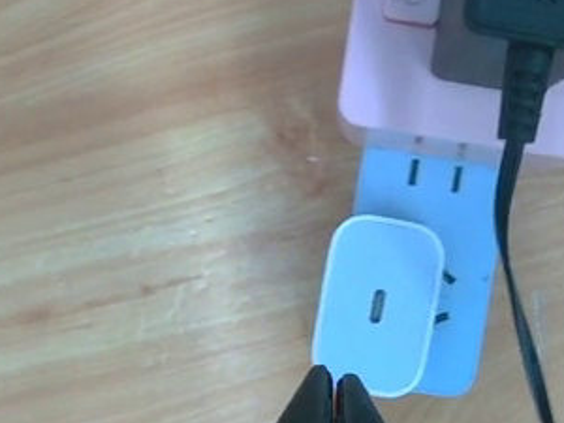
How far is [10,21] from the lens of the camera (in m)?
0.275

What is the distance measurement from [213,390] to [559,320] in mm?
117

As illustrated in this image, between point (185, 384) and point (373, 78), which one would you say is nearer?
point (373, 78)

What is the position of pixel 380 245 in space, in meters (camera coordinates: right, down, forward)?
(0.024, 0.008, 0.194)

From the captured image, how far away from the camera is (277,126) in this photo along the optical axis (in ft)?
0.878

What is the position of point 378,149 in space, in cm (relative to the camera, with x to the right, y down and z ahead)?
(2.8, -1.8, 23.7)

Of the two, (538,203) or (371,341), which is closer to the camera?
(371,341)

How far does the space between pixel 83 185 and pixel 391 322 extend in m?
0.125

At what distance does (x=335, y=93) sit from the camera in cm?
26.6

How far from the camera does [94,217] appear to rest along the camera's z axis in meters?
0.274

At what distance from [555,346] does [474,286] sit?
0.047 m

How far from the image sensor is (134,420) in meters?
0.274

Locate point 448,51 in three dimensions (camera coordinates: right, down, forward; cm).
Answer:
(3.2, -3.0, 15.5)

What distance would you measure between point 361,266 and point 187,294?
0.093m

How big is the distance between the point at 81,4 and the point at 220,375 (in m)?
0.129

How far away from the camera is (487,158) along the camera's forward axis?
0.208 meters

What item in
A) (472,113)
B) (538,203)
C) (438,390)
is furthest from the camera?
(538,203)

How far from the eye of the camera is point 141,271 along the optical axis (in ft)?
0.895

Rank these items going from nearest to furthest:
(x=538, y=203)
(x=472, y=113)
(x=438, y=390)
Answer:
(x=472, y=113) → (x=438, y=390) → (x=538, y=203)

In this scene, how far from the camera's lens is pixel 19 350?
0.277 metres

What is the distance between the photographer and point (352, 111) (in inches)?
7.09

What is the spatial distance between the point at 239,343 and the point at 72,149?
8.4cm

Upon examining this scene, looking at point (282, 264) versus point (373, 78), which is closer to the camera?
point (373, 78)
